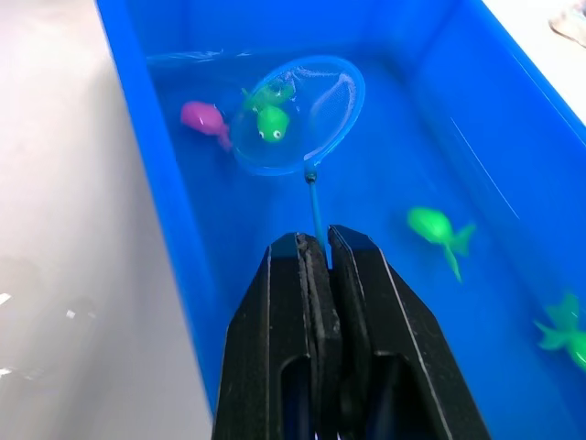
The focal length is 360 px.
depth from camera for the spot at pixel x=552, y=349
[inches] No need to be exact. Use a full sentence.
In camera coordinates, the spot at pixel x=552, y=349 has a depth of 7 inches.
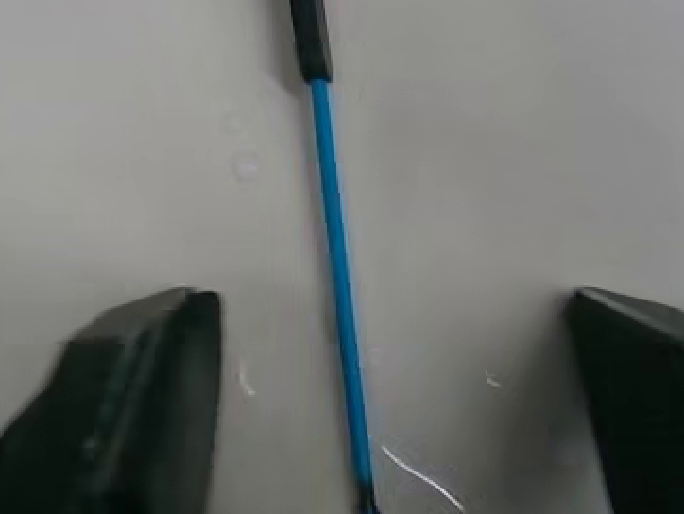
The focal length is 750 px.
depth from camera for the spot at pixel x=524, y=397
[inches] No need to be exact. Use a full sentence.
In camera coordinates, the spot at pixel x=524, y=397 has a depth of 4 inches.
